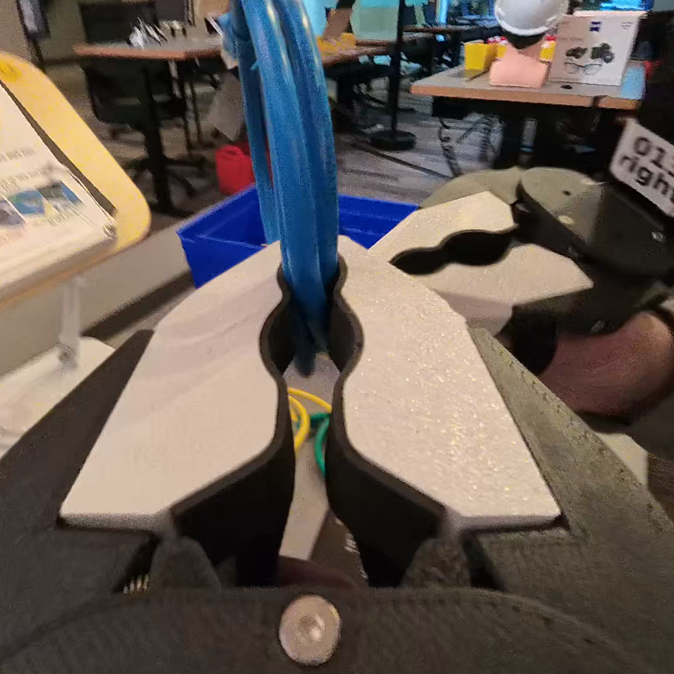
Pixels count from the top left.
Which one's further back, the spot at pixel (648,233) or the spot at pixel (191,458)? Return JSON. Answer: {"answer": "spot at pixel (648,233)"}
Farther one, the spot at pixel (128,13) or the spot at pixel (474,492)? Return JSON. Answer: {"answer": "spot at pixel (128,13)"}
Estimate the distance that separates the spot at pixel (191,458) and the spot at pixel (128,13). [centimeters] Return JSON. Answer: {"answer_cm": 353.2}
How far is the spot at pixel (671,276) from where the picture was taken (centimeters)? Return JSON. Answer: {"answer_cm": 21.1}
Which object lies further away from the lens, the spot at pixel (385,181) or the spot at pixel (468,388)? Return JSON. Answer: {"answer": "spot at pixel (385,181)"}
